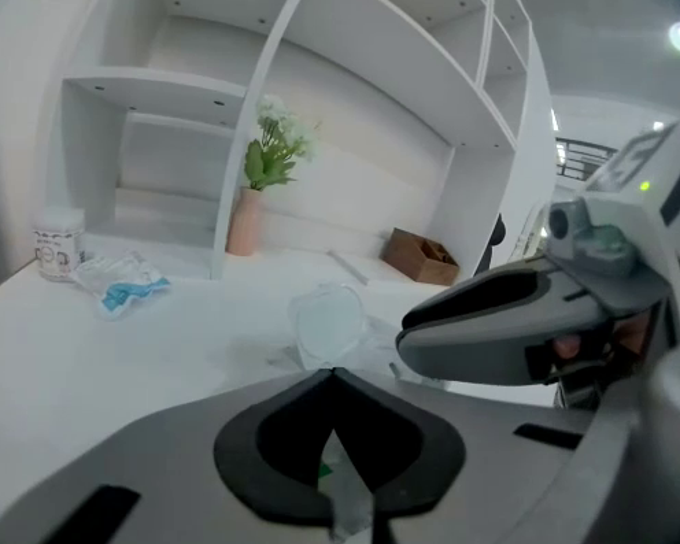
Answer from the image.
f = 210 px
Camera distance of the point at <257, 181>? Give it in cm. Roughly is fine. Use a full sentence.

Seen from the camera, the point at <257, 181> lies at a depth of 33 cm.

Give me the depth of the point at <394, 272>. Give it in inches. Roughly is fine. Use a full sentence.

The z-distance from the camera to the point at <394, 272> is 22 in.

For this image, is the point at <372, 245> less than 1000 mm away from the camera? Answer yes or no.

yes

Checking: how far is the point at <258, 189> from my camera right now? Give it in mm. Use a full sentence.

From the lens, the point at <258, 189> is about 351 mm away.

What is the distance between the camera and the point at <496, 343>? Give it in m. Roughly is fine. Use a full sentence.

From where the picture was taken, the point at <496, 343> is about 0.07 m away.

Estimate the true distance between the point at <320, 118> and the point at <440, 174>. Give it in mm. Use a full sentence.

As the crow flies, the point at <320, 118> to the point at <440, 174> is 485 mm.

